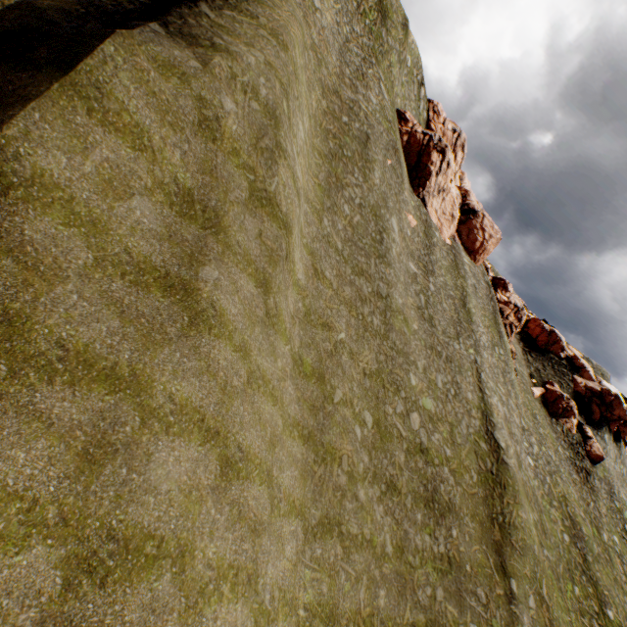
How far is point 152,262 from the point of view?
1003 centimetres

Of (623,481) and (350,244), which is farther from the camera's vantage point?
(623,481)

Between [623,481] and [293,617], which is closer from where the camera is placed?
[293,617]

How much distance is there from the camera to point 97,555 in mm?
7016

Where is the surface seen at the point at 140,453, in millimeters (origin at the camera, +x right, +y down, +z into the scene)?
(-4473, 3611, 8109)

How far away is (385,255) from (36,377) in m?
24.9

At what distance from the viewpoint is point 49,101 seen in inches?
335

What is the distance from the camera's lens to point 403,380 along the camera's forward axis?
2473cm

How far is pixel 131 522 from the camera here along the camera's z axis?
25.0ft

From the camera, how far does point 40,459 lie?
6.65 metres

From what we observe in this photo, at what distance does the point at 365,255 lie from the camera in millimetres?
25609

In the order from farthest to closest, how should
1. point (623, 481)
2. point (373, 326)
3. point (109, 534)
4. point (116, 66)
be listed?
point (623, 481) > point (373, 326) > point (116, 66) > point (109, 534)

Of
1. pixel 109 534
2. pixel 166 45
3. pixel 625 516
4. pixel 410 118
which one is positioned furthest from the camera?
pixel 625 516

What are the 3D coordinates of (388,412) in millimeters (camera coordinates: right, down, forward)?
(5345, 7092, 22359)

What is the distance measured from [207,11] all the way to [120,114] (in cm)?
1039

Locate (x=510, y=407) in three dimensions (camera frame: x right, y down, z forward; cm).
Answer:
(2426, 1150, 3853)

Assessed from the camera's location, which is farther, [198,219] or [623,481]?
[623,481]

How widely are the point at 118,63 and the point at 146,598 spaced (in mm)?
15061

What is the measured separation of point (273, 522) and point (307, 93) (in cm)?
2628

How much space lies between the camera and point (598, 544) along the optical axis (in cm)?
3938

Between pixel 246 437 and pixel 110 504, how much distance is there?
4.56m

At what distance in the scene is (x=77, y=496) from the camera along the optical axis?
699 cm

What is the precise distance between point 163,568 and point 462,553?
22.8 m
